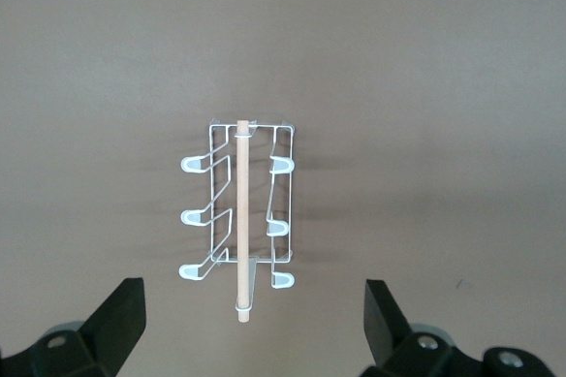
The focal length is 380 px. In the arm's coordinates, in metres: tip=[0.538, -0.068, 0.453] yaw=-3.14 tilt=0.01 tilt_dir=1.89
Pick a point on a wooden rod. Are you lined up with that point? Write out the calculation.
Wooden rod: pixel (241, 124)
Going straight down, the gripper lands at: (271, 170)
Gap right in the image ≈ -0.029 m
Gap up in the image ≈ 0.077 m
Image right, in the arm's axes = (cos(yaw), sin(yaw)) = (cos(-3.14), sin(-3.14)) = (-1.000, -0.002)
Image up, in the arm's axes = (-sin(yaw), cos(yaw)) = (0.002, -1.000)
Move = gap right × image right + gap up × image up = -0.029 × (-1.000, -0.002) + 0.077 × (0.002, -1.000) = (0.029, -0.077) m
New position = tip + move = (0.538, -0.068) + (0.029, -0.077) = (0.567, -0.145) m
Distance to move = √(0.029² + (-0.077)²) = 0.082 m
Lined up (within 0.02 m)? 0.082 ≥ 0.02, so no
